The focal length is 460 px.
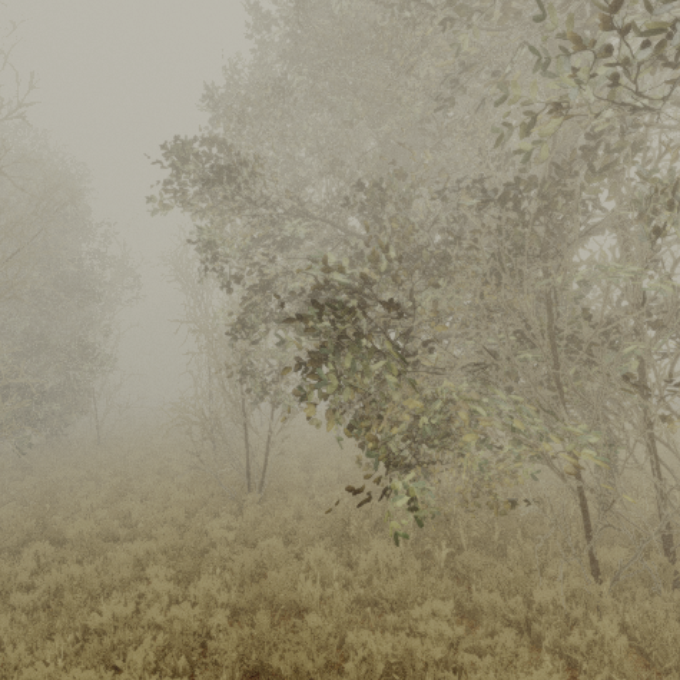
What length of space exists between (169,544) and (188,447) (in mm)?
11529

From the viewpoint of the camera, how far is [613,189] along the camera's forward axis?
661 cm

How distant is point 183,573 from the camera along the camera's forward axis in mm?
7584

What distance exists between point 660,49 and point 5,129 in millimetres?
27708

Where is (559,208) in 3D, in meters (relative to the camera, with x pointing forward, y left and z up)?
(6.79, -3.06, 1.89)

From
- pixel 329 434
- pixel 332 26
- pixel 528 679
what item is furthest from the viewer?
pixel 329 434

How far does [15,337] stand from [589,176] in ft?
69.9

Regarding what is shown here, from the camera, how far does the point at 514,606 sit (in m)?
6.20

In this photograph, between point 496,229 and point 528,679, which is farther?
point 496,229

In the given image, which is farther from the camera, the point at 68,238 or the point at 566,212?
the point at 68,238

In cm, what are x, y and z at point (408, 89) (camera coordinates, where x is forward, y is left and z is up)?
(957, -138, 526)

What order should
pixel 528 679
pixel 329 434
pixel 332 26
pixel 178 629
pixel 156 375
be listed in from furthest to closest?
pixel 156 375
pixel 329 434
pixel 332 26
pixel 178 629
pixel 528 679

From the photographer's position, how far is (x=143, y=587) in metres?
6.78

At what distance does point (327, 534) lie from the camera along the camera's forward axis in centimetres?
927

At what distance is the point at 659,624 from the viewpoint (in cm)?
568

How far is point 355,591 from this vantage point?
7.00 metres

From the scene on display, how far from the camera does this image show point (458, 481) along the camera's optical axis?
11730 millimetres

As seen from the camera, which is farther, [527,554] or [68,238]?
[68,238]

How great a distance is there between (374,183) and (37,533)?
32.9ft

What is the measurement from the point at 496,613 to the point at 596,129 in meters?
6.17

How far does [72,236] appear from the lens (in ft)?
71.7

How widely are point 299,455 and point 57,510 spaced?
289 inches
